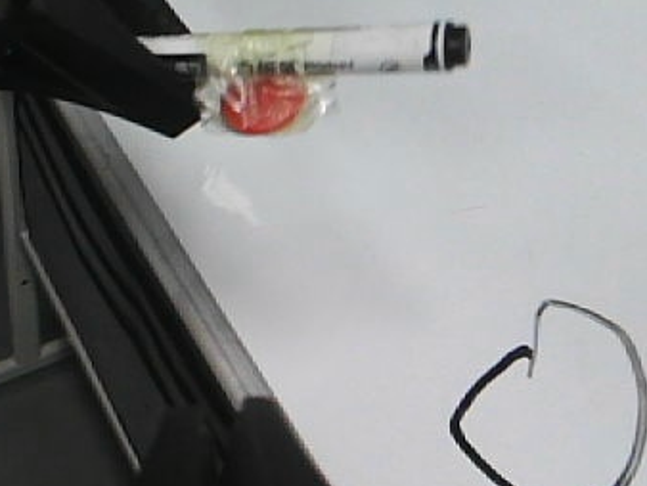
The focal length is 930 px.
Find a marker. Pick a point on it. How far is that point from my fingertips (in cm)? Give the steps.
Where the fingertips would meet: pixel (235, 473), depth: about 11.7 cm
Marker: pixel (395, 48), depth: about 26.5 cm
Forward = object depth - fingertip depth = 26.5 - 11.7 = 14.8 cm
Right of the fingertips: about 4.6 cm
Down from the fingertips: about -8.0 cm
Straight-line distance = sqrt(forward^2 + right^2 + down^2) = sqrt(14.8^2 + 4.6^2 + (-8.0)^2) = 17.4 cm
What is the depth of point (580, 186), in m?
0.404
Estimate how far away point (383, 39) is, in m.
0.267
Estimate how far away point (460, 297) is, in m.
0.416
